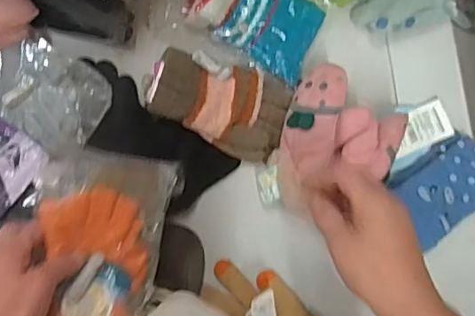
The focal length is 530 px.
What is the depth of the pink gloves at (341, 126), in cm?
59.9
